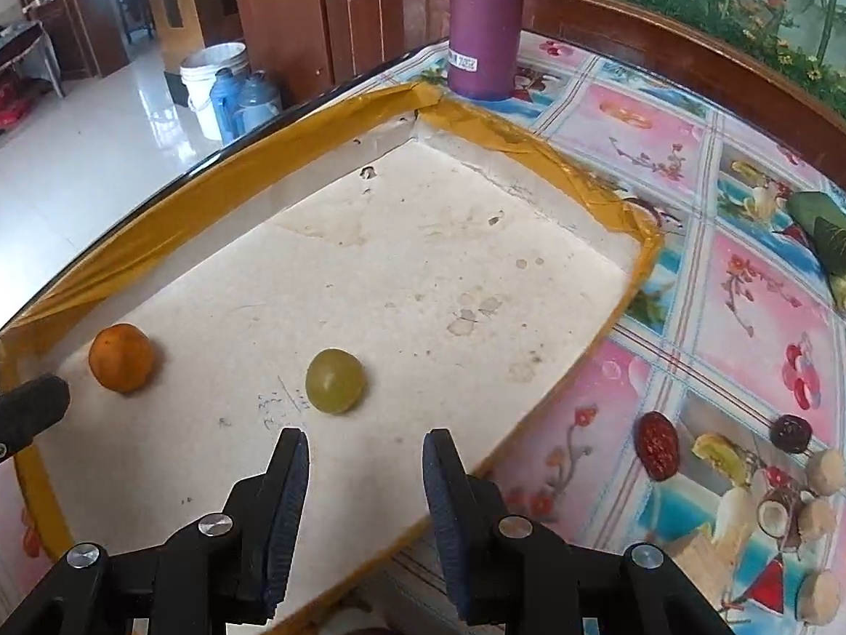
If the camera pans left, does the orange fruit at pixel (x=120, y=360) leave the frame earlier or later than whatever is at the centre right now? Answer: later
If a sideways scanning beam hits the small green round fruit at pixel (x=334, y=383) after the orange fruit at pixel (x=120, y=360), is it travelling toward the right or left? Answer: right
